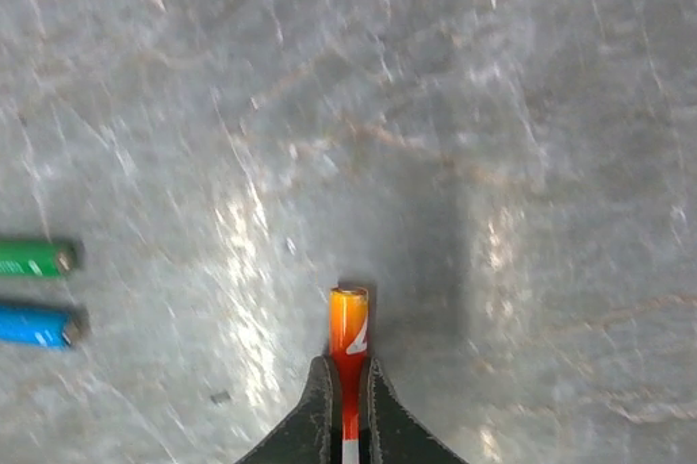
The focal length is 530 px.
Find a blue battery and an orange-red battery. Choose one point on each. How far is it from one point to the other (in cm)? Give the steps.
Blue battery: at (53, 329), depth ≈ 15.0 cm
Orange-red battery: at (348, 340), depth ≈ 14.2 cm
Difference across the image ≈ 8.4 cm
Depth difference = 15.0 - 14.2 = 0.8 cm
Total distance = sqrt(difference across the image^2 + depth difference^2) = sqrt(8.4^2 + 0.8^2) = 8.4 cm
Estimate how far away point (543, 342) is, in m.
0.146
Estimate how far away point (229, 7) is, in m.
0.132
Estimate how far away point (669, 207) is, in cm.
13.4
